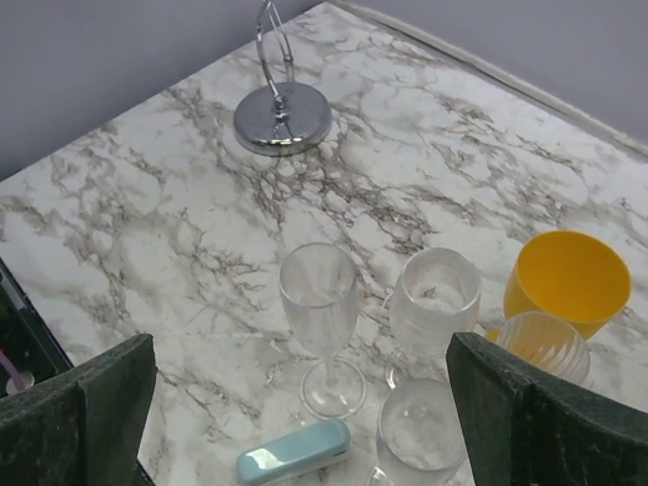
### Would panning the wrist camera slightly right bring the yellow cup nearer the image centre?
yes

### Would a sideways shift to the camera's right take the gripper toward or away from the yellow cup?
toward

